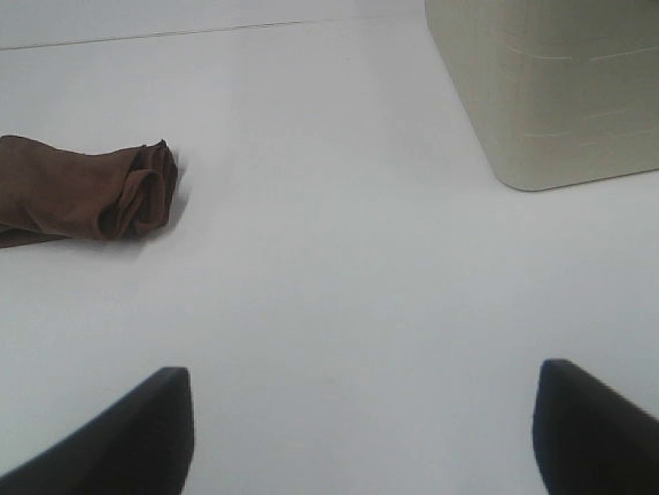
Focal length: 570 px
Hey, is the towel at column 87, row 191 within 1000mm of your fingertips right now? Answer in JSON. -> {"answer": true}
